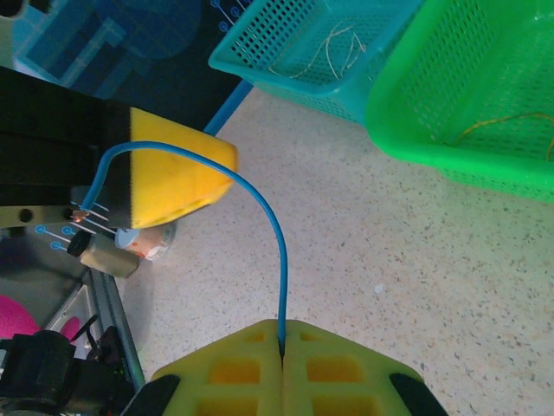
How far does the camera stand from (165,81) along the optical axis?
2.108 feet

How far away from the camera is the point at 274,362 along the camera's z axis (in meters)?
0.07

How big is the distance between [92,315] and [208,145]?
1.965 feet

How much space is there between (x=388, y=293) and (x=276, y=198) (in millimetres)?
204

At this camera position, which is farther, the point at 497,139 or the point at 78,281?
the point at 78,281

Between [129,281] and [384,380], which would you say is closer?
[384,380]

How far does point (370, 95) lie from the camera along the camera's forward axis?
0.29 meters

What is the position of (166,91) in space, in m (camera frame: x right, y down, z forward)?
(-0.215, -0.231, 0.650)

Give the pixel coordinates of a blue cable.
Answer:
[283,295]

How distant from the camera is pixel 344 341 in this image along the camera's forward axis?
76 mm

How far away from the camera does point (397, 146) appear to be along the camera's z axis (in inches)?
9.74

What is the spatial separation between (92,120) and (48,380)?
360 mm

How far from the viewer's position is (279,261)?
0.40 m

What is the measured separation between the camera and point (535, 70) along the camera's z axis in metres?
0.31

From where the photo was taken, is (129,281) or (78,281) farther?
(78,281)

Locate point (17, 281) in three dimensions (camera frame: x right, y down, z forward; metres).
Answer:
(-0.498, 0.133, 0.641)

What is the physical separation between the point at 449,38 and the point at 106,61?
537 millimetres

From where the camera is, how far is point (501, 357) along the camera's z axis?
232mm
